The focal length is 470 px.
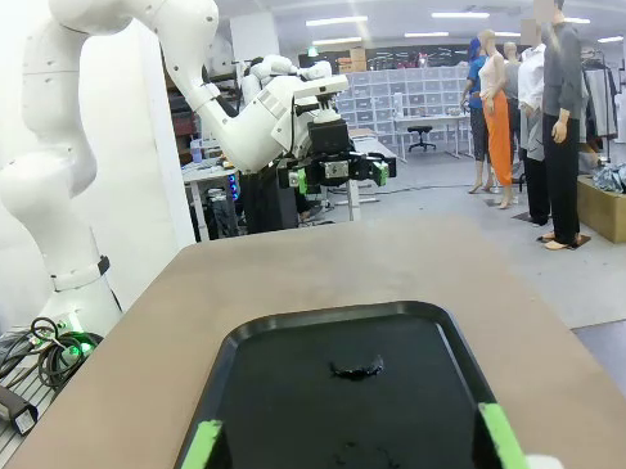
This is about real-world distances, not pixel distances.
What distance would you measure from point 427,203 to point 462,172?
4.106 feet

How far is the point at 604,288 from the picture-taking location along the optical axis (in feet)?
7.822

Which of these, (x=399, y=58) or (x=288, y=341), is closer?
(x=288, y=341)

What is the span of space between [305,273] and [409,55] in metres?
5.500

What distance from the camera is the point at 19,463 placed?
342 millimetres

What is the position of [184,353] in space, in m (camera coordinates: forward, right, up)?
(0.521, -0.151, -0.138)

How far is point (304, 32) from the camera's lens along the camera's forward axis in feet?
18.214

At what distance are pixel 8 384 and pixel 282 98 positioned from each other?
2.253 feet

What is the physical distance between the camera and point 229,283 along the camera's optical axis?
2.370 ft

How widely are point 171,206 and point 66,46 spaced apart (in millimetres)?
1187

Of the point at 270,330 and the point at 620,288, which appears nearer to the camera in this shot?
the point at 270,330

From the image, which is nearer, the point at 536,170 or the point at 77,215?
the point at 77,215

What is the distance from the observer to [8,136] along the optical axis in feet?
5.971

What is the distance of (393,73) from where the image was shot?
18.211ft

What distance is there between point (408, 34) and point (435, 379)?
583.4 centimetres

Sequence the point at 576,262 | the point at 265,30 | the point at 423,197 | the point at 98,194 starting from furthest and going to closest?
the point at 265,30, the point at 423,197, the point at 576,262, the point at 98,194

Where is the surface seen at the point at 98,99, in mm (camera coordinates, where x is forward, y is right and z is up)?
(1705, -855, 558)

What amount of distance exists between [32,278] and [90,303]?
5.113 ft

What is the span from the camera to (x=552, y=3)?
2521 mm

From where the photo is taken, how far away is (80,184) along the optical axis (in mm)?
811

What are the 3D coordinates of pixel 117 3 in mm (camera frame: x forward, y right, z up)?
(661, -315, 386)

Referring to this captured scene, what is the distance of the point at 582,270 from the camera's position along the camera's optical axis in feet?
8.685

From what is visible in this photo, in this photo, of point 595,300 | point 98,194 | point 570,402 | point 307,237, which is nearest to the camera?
point 570,402
